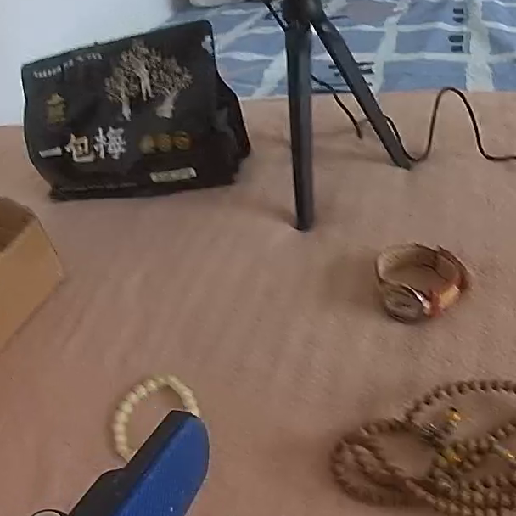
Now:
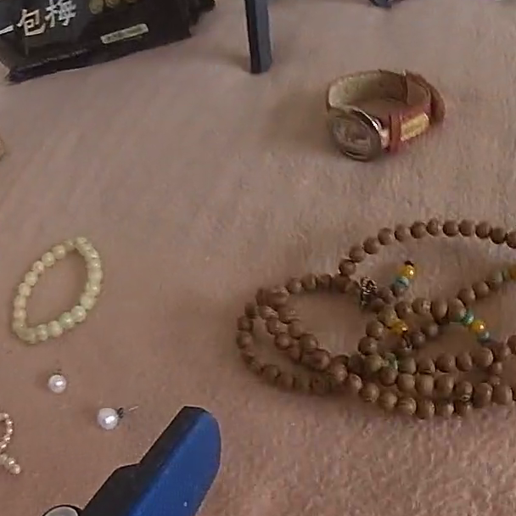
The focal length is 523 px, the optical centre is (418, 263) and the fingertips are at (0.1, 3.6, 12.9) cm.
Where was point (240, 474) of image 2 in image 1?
out of view
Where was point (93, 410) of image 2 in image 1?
out of view
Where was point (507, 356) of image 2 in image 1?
out of view
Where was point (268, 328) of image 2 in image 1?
[356, 460]
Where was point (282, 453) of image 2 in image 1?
out of view
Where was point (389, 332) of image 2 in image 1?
[447, 462]
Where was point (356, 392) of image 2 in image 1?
[430, 505]
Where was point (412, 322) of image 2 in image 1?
[462, 454]
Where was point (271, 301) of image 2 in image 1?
[356, 440]
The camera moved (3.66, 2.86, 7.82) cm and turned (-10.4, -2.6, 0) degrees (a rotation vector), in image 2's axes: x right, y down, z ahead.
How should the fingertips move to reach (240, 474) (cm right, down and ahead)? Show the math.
In image 1: out of view, so can't triangulate
Depth by eye ~ 16.3 cm
Right of the camera ~ -6.2 cm
Down from the camera ~ 7.3 cm
From the fingertips = (right, down, depth) - fingertips = (-6.2, 7.3, 16.3) - (0.1, 3.6, 12.9) = (-6.3, 3.7, 3.4) cm
Would closing now pinch that exact spot? no
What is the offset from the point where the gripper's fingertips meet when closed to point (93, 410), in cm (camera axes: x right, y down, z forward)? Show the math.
In image 1: out of view, so can't triangulate
Depth by eye ~ 17.8 cm
Right of the camera ~ -13.3 cm
Down from the camera ~ 6.0 cm
From the fingertips = (right, down, depth) - fingertips = (-13.3, 6.0, 17.8) - (0.1, 3.6, 12.9) = (-13.4, 2.4, 4.9) cm
Would closing now pinch that exact spot? no
